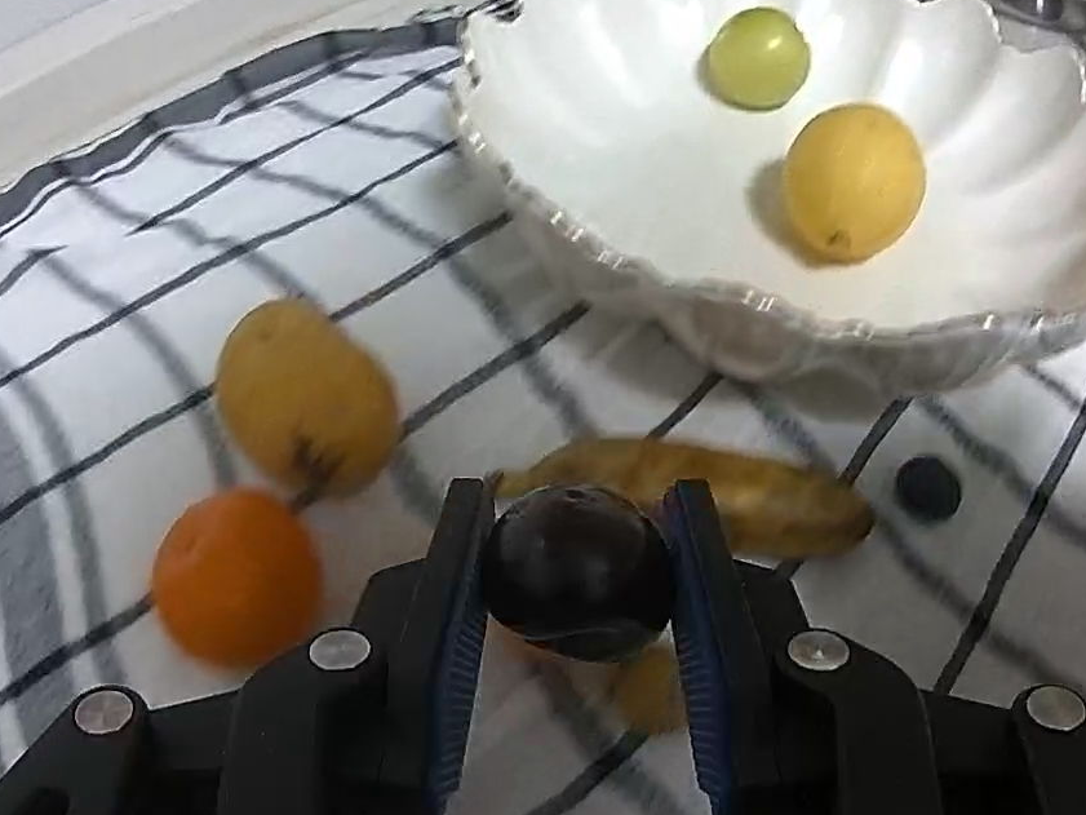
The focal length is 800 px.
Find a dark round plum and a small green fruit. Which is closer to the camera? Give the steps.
Dark round plum: at (577, 576), depth ≈ 9.8 cm
Small green fruit: at (758, 57), depth ≈ 35.1 cm
Compare the depths: 9.8 < 35.1
Answer: dark round plum
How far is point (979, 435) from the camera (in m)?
0.243
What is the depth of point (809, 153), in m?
0.274
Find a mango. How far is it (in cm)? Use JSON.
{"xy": [306, 399], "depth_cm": 20.7}
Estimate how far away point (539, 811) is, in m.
0.160
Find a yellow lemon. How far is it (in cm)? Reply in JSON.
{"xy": [852, 189], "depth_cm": 26.3}
